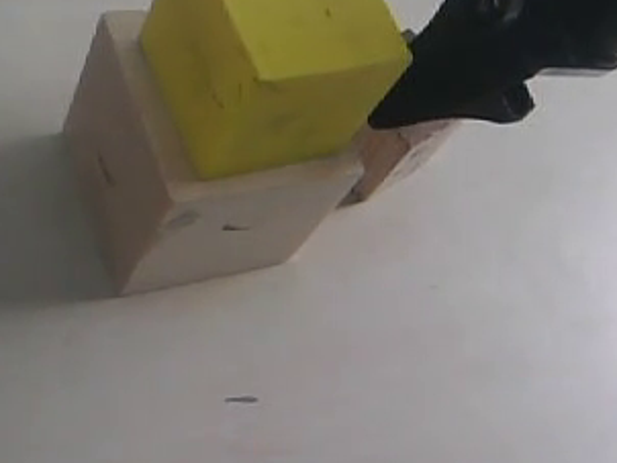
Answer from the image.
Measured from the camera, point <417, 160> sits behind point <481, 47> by 10.1 cm.
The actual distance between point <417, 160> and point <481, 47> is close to 10.7 cm.
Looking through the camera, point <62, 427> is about 36.8 cm away.
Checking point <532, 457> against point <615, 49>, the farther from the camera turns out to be point <532, 457>.
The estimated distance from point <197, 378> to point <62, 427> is 5.7 cm.
